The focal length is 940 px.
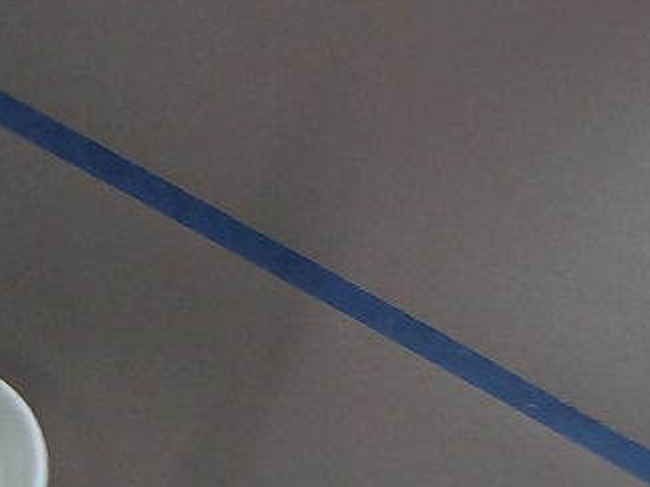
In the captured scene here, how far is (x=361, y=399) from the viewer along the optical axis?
0.938 ft

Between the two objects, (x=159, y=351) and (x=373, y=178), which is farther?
(x=373, y=178)

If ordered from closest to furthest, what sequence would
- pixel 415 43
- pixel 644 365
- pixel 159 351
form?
pixel 159 351 → pixel 644 365 → pixel 415 43

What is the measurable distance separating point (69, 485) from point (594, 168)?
0.650 ft

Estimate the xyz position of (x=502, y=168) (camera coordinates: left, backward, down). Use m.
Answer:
(-0.060, -0.315, -0.025)

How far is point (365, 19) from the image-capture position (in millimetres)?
323

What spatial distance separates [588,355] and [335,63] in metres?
0.13

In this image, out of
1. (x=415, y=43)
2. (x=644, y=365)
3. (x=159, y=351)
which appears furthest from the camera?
(x=415, y=43)

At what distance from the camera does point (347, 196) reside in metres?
0.30

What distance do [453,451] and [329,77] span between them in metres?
0.13

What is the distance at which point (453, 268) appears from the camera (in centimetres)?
30.2

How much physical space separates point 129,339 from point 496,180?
5.13 inches

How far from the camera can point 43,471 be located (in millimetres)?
261

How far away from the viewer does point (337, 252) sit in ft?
0.98

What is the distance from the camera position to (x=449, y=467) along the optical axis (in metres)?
0.28

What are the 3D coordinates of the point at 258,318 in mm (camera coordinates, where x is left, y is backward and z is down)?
(20, -288, 23)

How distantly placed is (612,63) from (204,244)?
0.525 ft

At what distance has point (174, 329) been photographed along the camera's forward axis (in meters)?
0.28

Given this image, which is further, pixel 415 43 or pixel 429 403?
pixel 415 43

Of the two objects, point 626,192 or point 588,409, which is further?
point 626,192

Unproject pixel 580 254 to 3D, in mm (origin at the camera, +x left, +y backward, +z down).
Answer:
(-85, -311, 4)

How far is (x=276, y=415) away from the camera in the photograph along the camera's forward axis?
281 millimetres

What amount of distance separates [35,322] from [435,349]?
12.2cm
